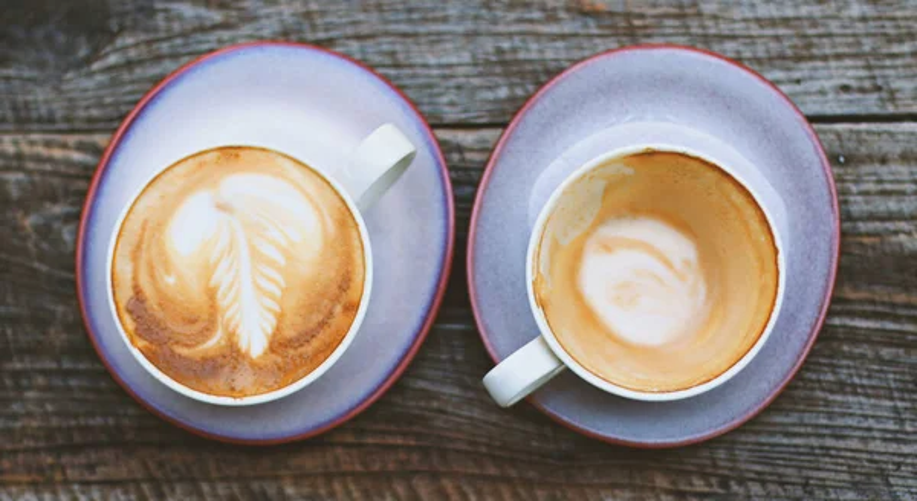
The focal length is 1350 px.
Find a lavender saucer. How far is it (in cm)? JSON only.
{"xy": [315, 135], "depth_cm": 52.1}
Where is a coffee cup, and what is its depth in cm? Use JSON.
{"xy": [248, 268], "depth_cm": 48.9}
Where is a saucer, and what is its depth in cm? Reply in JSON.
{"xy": [596, 132], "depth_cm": 51.3}
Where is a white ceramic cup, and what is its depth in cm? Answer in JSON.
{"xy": [358, 197], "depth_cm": 49.6}
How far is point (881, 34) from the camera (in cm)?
55.7
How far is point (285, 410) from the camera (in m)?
0.52
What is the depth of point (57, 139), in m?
0.56
